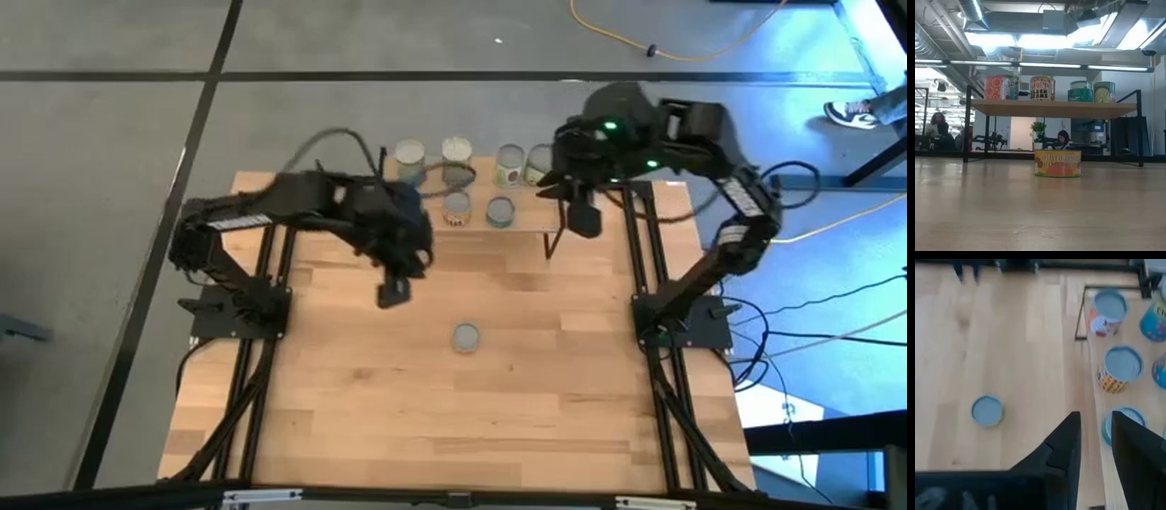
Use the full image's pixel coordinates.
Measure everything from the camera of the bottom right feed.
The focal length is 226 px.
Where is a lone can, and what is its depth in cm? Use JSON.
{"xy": [987, 410], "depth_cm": 47.8}
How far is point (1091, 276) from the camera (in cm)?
68.1
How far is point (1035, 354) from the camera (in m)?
0.566
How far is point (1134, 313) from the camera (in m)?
0.461
